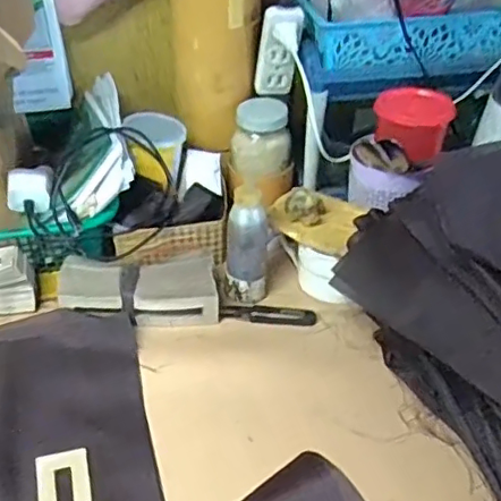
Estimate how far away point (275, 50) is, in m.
0.711
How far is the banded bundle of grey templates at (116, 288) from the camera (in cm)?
67.1
